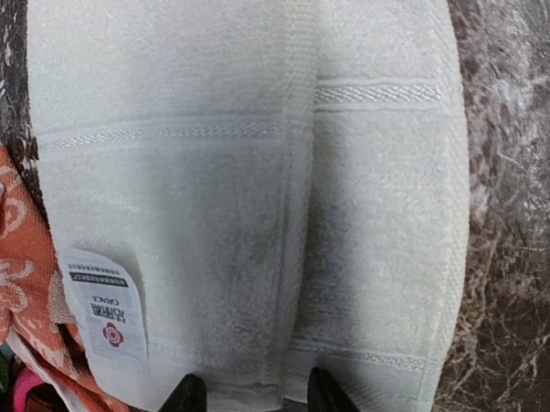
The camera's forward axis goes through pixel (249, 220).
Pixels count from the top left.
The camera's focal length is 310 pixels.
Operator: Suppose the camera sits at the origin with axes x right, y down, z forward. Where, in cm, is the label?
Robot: (-5.1, 2.3, 9.6)
